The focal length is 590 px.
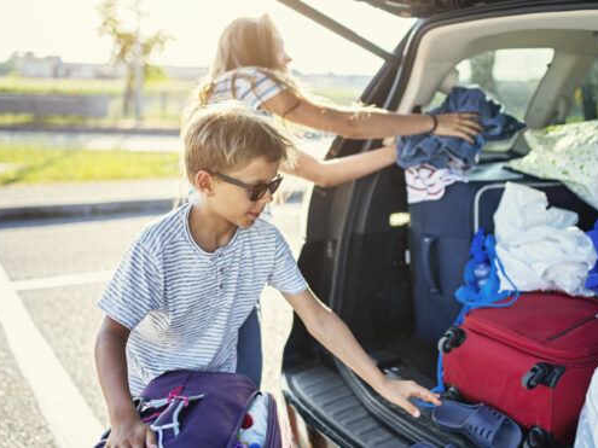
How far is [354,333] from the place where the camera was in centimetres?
257

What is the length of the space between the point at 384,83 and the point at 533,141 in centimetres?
73

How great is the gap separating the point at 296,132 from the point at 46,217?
5.77 meters

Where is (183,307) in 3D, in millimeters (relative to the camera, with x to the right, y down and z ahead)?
(-325, 234, 1673)

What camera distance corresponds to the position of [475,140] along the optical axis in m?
2.41

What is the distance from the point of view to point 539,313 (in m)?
2.02

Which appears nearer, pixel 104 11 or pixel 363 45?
pixel 363 45

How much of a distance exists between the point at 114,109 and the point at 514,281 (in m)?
21.3

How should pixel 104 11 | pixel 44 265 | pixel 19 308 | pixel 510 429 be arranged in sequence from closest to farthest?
pixel 510 429 < pixel 19 308 < pixel 44 265 < pixel 104 11

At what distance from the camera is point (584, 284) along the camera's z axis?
2179mm

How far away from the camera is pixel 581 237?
2208mm

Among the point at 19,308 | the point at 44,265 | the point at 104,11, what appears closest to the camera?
the point at 19,308

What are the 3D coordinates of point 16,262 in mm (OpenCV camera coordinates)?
(-2502, 343, 5356)

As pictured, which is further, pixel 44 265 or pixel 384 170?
pixel 44 265

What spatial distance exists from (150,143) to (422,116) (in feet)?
43.1

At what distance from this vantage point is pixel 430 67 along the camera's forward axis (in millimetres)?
2386

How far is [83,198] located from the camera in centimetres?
770

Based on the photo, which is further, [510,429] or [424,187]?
[424,187]

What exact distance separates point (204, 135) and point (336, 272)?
1112 mm

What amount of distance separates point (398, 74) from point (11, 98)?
1612 cm

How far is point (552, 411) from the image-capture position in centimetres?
177

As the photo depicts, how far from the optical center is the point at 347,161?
2.42m

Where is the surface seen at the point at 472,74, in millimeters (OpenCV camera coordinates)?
(879, -757, 2943)
